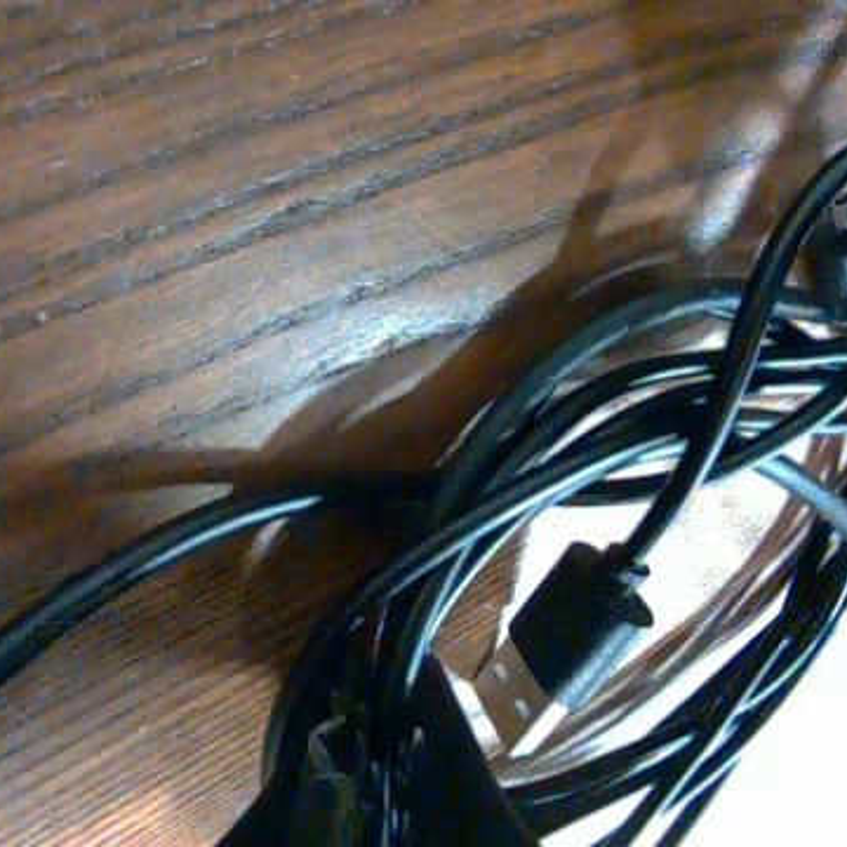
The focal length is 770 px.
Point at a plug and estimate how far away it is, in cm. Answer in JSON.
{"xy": [582, 619], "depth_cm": 9.4}
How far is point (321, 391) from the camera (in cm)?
7.7
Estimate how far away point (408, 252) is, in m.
0.076
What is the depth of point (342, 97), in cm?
6.6
